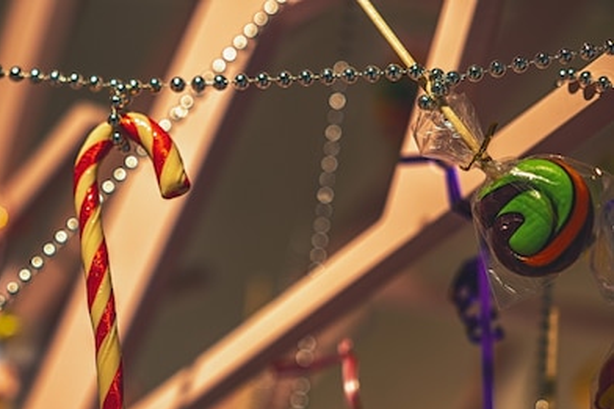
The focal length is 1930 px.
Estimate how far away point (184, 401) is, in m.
0.890
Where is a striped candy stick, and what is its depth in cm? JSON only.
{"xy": [107, 298], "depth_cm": 69.9}
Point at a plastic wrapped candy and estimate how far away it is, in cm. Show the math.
Position in the image: (522, 204)
Opposite edges: (431, 108), (602, 289)
Span in pixels = sqrt((602 - 431)^2 + (289 - 108)^2) = 249 px
Physical span ≈ 8.6 cm
Depth = focal length * physical span / span in pixels = 1930 * 8.6 / 249 = 66.7 cm
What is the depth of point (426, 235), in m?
0.774
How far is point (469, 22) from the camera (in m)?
0.755
